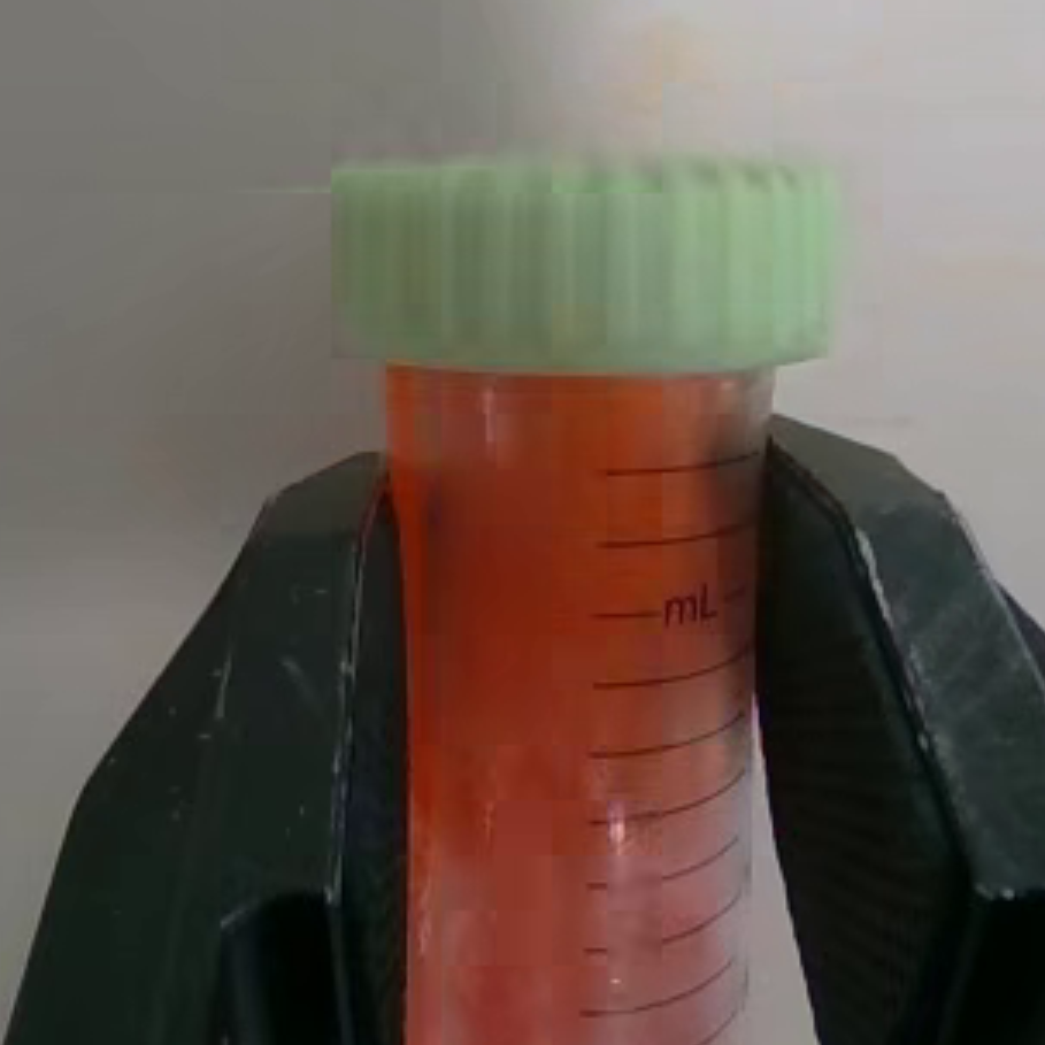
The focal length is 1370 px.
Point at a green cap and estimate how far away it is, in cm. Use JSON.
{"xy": [674, 263], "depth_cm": 7.9}
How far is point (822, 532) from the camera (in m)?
0.079
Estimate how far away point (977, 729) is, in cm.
6.4
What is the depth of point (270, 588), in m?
0.076
